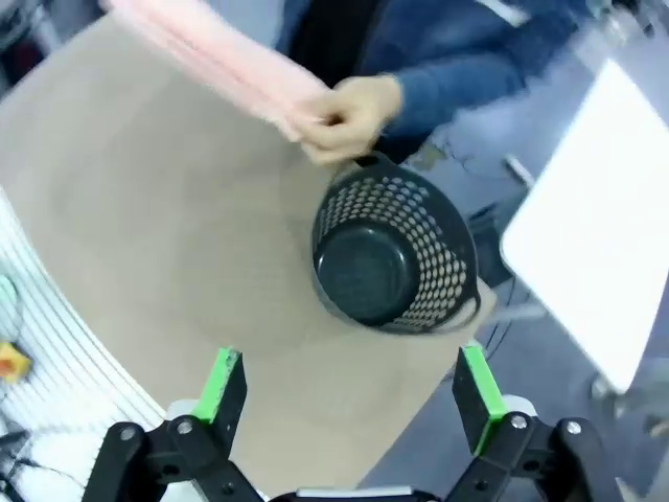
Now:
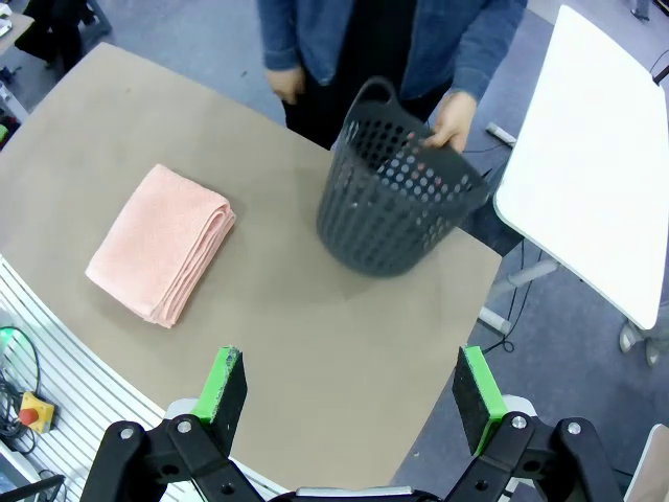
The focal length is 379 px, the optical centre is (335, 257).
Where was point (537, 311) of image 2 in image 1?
[516, 347]
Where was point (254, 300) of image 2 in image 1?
[249, 297]
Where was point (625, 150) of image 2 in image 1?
[636, 214]
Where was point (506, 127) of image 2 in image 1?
[524, 160]
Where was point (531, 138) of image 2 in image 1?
[548, 187]
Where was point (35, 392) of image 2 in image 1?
[14, 343]
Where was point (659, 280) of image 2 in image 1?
[640, 348]
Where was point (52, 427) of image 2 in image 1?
[25, 380]
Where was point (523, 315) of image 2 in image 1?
[501, 348]
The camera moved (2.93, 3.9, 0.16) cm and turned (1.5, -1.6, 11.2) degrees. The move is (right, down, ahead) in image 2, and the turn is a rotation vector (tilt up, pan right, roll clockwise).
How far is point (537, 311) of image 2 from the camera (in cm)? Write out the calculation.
Same point in image 1: (516, 347)
Lens distortion: too large to triangulate
Depth by eye ≈ 167.0 cm
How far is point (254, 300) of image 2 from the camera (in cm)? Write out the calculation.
Same point in image 1: (249, 297)
Lens distortion: small
With the camera's turn undone = (249, 297) rotated by (-1.5, 1.6, -11.2) degrees = (270, 322)
Shift in y = 322 - 300 = 22 px
Pixels from centre = 322 - 257 = 65 px
Depth = (focal length × move down - pixels from centre × move ahead) / shift = (379 × 3.9 - 65 × 0.16) / 22 = (1478.1 - 10.4) / 22 = 1467.7 / 22 = 66.7 cm
